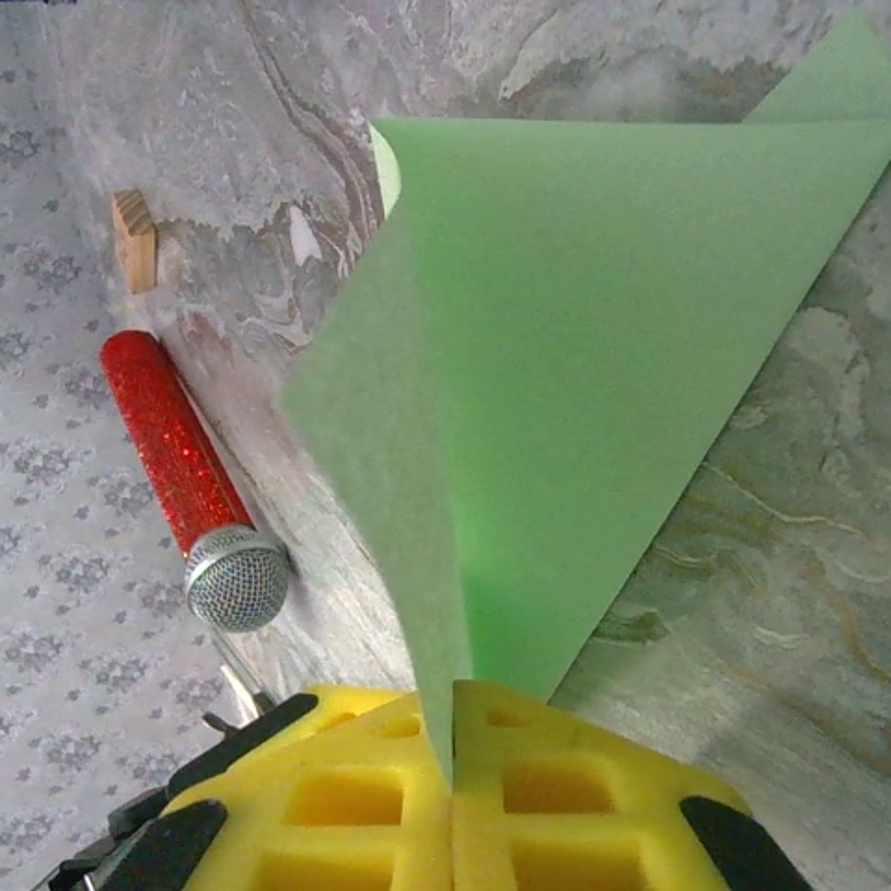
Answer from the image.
Is the fingertip distance to the paper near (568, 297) shorter than 0.1m?
[1] Yes
[2] No
[1]
What's the left/right, up/down, in/out move that gets the jaws onto the small wooden block?
[1] 0.17m to the left; 0.02m up; 0.33m forward
[2] 0.17m to the right; 0.02m up; 0.33m forward
[1]
Give me the fingertip distance to the red sparkly tool handle.
[1] 0.33m
[2] 0.22m
[1]
